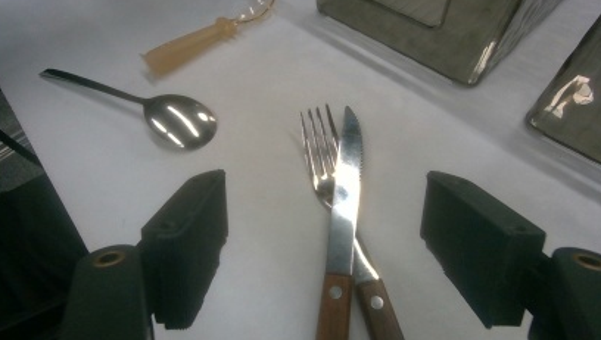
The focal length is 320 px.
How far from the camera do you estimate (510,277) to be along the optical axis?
6.9 centimetres

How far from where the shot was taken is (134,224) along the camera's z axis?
7.36 inches

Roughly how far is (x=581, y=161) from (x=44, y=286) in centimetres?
35.5

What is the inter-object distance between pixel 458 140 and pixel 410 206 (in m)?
0.06

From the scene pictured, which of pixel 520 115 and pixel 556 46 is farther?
pixel 556 46

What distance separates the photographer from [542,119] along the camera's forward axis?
18.9 cm

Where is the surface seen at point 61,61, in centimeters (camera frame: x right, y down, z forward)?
(-21.0, -9.6, 27.5)

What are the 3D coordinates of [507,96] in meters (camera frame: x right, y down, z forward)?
(0.138, -0.049, 0.214)

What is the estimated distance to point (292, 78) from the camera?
0.24 m

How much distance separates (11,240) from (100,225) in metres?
0.12

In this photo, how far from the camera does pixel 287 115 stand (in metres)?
0.22

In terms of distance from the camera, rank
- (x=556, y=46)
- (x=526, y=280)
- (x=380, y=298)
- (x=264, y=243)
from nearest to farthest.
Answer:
(x=526, y=280) < (x=380, y=298) < (x=264, y=243) < (x=556, y=46)

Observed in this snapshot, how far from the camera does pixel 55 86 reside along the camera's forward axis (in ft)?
0.85

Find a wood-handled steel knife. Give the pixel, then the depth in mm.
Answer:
(341, 206), 174 mm

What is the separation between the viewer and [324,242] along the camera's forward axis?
0.17m

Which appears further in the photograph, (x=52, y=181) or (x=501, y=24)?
(x=52, y=181)

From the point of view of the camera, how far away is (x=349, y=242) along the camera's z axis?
0.537 feet

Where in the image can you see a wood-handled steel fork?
(318,149)

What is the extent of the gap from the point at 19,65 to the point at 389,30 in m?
0.32
